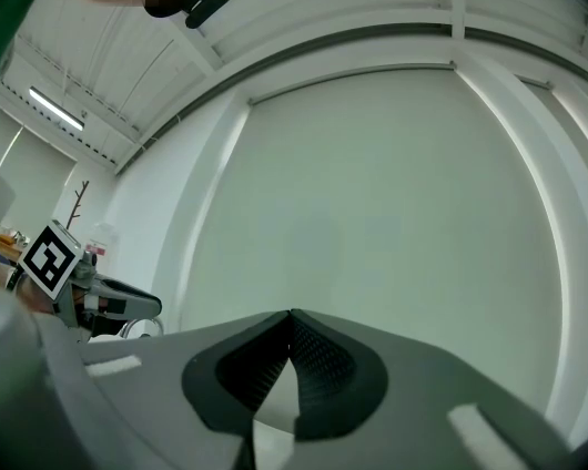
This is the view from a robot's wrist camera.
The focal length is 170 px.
Looking through the camera, the spot at (381,258) is about 458 mm away.
The spot at (348,223) sits 534 mm from the camera.
Relative to the camera, the spot at (387,90) sits at a depth of 701 mm.
The 3D distance between the spot at (381,258) and the spot at (317,162) comes to 467 mm.
Relative to the camera, the spot at (367,180) sits at a depth of 562 mm.
The range from the camera to the spot at (364,231) is 506 mm.
The spot at (317,162) lies at roughly 678 mm from the camera.
The distance from the camera to the spot at (224,252) is 694 mm.
